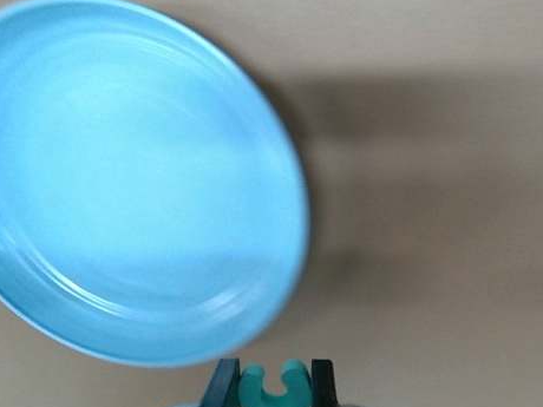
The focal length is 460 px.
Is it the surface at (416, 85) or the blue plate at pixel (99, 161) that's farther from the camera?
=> The more distant is the blue plate at pixel (99, 161).
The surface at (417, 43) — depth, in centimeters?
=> Close to 20.3 centimeters.
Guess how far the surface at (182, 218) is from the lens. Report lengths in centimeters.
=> The camera is 25.2 centimeters from the surface at (182, 218).
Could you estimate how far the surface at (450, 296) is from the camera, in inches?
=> 9.7 inches from the camera.
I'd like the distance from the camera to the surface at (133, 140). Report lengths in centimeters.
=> About 24.0 centimeters.
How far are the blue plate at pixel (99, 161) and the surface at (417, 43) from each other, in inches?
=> 6.7 inches
